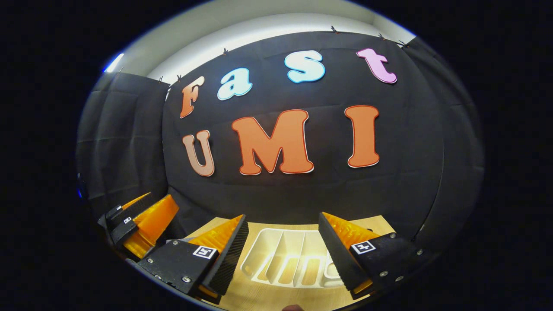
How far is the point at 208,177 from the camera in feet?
2.597

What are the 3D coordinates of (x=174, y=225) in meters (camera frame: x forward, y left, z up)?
(0.704, 0.763, -0.559)

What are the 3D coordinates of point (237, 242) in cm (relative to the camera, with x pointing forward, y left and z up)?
(9.6, 3.4, -8.2)

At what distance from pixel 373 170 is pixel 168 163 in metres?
1.437

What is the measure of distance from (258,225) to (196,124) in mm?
805

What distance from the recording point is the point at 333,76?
0.451 m

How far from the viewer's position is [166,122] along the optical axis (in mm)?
839

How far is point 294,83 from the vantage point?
1.686ft

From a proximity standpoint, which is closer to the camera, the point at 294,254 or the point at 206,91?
the point at 294,254

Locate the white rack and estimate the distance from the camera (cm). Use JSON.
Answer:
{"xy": [293, 259], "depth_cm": 41.9}

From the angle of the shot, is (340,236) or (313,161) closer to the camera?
(340,236)

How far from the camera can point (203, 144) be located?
0.735 metres

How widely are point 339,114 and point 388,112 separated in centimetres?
23.3

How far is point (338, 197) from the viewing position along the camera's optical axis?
58.5 cm

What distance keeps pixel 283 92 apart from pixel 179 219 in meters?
1.177

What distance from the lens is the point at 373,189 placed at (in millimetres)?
522

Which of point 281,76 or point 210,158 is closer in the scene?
point 281,76

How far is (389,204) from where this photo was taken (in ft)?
1.663
